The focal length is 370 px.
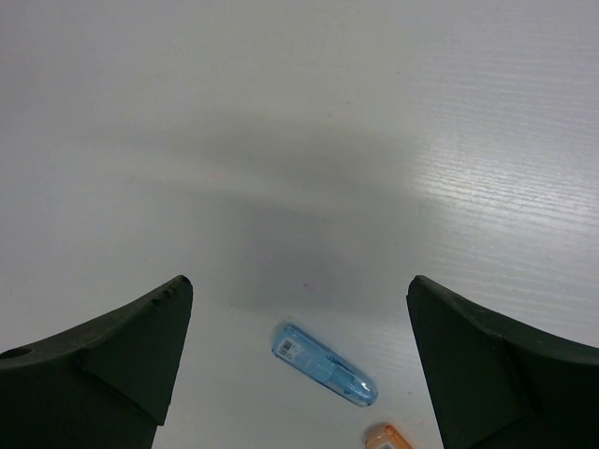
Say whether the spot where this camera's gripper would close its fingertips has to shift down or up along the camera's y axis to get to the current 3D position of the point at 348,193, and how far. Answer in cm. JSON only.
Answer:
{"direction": "up", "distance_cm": 4.7}

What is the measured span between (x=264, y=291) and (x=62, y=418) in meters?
0.212

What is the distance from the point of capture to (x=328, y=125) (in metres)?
0.252

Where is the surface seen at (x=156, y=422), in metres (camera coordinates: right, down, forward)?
(-0.045, 0.060, 0.112)

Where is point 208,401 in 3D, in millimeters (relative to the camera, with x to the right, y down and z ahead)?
(-80, 146, 305)

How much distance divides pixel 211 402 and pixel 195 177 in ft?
0.611

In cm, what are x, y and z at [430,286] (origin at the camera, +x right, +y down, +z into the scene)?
(4.3, 2.1, 12.6)

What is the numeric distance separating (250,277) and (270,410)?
0.110m

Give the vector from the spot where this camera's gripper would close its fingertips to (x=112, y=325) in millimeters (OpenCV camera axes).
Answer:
(-46, 2, -56)

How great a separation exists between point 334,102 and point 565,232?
16.9 centimetres

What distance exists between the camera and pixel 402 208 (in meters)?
0.248

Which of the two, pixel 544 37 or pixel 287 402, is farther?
pixel 287 402

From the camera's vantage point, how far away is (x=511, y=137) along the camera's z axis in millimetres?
227

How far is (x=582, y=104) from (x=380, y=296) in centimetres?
17.1

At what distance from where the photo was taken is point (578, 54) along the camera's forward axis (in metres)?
0.213

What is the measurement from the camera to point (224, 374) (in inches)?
11.73

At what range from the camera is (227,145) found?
0.890ft

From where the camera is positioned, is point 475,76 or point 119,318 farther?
point 475,76

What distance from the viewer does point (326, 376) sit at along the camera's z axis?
0.264 meters

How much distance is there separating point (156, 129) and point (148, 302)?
8.23 inches

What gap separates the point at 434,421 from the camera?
262 millimetres

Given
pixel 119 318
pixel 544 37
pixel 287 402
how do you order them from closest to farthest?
1. pixel 119 318
2. pixel 544 37
3. pixel 287 402

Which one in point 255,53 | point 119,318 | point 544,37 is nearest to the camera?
point 119,318

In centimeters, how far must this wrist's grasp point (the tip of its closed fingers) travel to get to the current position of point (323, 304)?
12.7

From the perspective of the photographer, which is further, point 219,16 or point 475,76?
point 219,16

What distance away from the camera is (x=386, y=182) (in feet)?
0.814

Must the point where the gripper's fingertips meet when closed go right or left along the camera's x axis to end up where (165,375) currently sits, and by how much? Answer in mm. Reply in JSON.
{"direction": "left", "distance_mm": 43}
